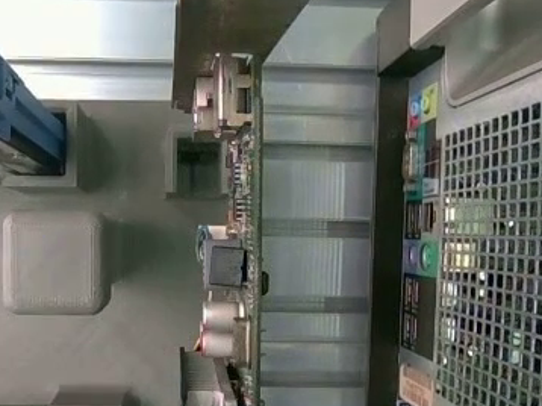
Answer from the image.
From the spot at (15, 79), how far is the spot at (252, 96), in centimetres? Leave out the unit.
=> 9.1
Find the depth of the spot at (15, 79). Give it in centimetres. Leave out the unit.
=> 18.2
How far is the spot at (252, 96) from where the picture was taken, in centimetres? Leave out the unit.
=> 13.4
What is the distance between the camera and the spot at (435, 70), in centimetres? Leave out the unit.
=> 28.4
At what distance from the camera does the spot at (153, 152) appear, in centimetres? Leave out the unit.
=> 30.1
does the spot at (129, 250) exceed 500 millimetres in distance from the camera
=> no
